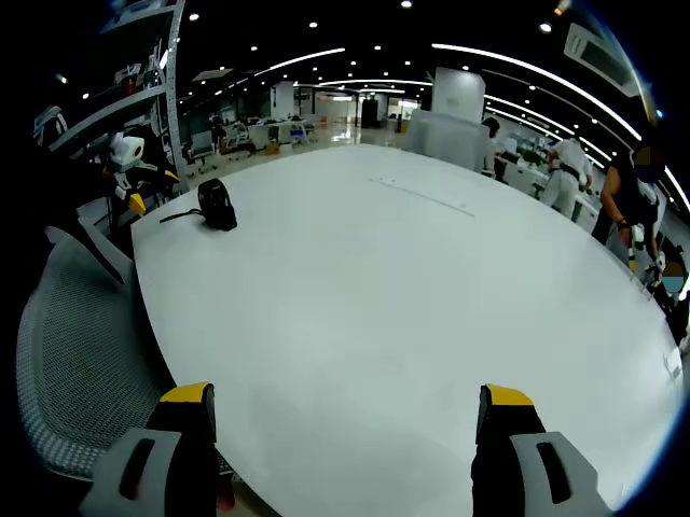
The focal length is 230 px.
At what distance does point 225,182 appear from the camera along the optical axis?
58.6 centimetres

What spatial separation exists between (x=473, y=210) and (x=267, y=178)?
0.51 metres

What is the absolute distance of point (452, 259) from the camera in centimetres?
30.5

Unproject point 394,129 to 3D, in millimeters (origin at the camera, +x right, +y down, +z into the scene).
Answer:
(1141, -3593, 4778)

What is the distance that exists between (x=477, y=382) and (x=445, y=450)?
0.238ft

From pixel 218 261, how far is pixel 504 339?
0.38 metres

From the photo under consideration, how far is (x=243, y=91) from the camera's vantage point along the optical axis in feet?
12.06

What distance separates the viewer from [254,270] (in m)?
0.27

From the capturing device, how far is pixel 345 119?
4.93m

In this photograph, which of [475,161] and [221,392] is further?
[475,161]

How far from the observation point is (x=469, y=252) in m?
0.32

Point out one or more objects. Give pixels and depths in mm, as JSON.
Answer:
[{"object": "tape measure", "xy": [217, 204], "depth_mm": 351}]

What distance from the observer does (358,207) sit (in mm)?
405

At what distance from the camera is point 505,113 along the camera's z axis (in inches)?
135.04

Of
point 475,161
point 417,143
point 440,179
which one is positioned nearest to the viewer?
point 440,179

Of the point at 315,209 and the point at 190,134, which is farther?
the point at 190,134

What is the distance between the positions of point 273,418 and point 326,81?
6633 millimetres

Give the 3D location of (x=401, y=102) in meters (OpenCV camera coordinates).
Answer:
(1.328, -4.262, 4.389)
